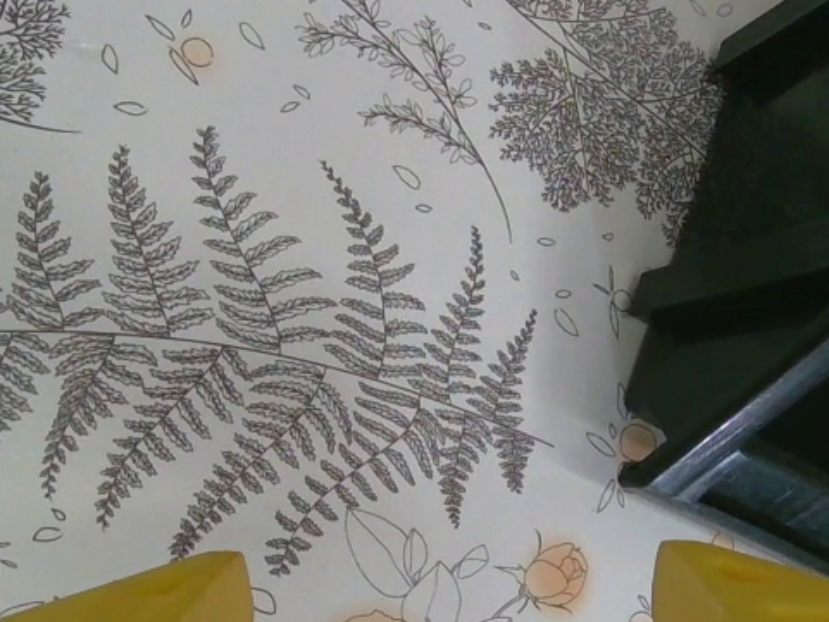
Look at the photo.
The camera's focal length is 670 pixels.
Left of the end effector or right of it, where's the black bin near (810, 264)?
right
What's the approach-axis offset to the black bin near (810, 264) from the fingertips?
60 millimetres
